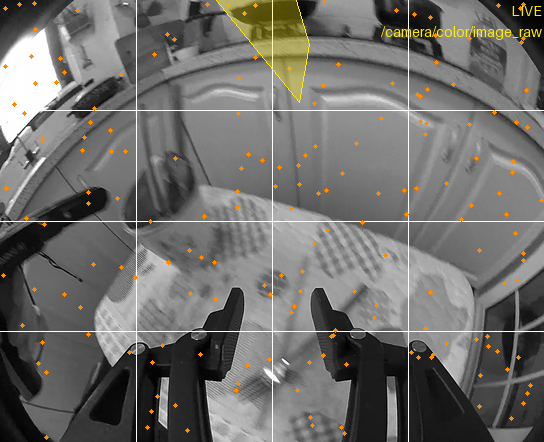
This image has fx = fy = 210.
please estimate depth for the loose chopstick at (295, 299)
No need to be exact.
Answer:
260 millimeters.
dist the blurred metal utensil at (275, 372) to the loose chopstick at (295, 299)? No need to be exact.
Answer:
96 millimeters.
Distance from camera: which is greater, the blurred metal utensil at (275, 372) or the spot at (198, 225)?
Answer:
The spot at (198, 225).
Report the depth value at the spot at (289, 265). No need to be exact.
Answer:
289 millimeters.
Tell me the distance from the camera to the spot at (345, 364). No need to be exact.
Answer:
63 millimeters.
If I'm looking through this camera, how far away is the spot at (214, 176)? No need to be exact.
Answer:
886 millimeters.
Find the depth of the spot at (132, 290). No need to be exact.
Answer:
299 millimeters.
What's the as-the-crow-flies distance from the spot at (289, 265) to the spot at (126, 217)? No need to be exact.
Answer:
239 millimeters.
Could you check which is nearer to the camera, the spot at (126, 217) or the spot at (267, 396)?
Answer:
The spot at (267, 396).
